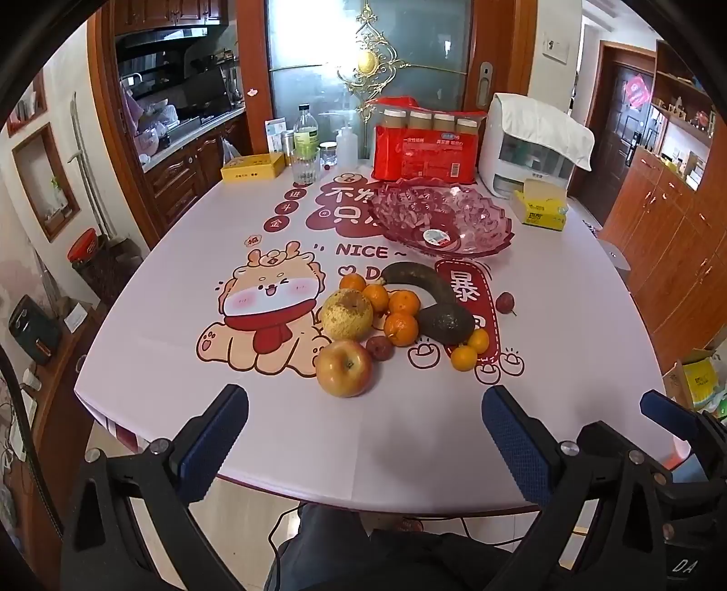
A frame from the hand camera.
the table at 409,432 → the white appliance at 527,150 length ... 702 mm
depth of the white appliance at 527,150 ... 538 mm
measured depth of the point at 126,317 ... 394 mm
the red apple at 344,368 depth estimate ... 296 mm
